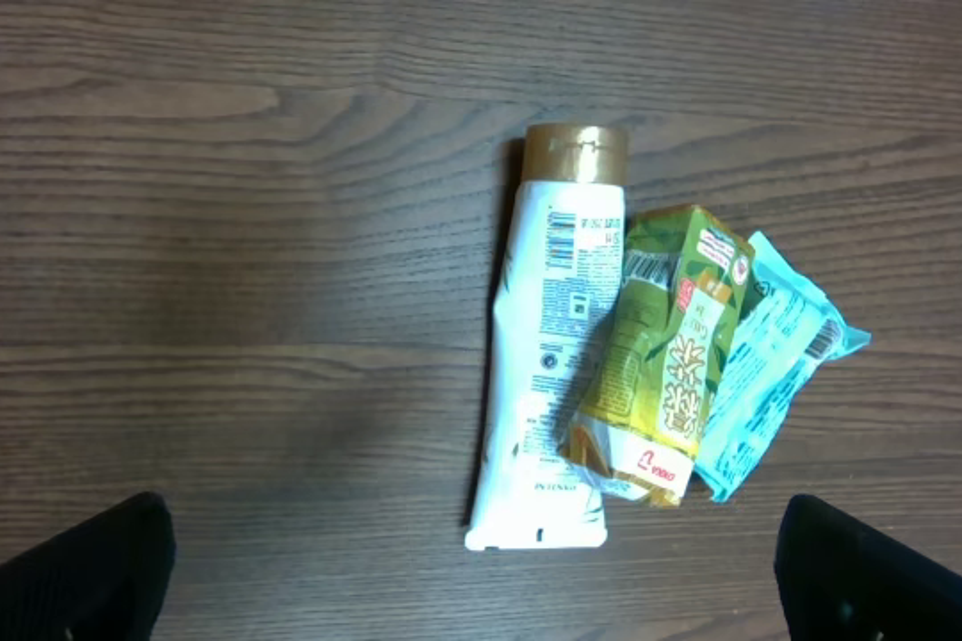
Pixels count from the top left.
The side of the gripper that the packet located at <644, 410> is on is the right.
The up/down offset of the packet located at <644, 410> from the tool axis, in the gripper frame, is 7 cm down.
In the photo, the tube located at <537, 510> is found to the right of the gripper.
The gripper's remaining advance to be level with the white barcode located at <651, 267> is 18 cm.
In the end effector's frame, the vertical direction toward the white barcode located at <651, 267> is down.
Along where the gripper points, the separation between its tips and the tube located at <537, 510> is 15 cm.
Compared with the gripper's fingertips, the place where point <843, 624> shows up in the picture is lower.
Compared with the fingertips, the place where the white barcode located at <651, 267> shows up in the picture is higher.
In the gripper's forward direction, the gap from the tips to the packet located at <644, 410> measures 13 cm.
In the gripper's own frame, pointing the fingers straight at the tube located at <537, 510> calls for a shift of 4 cm right and 14 cm down.
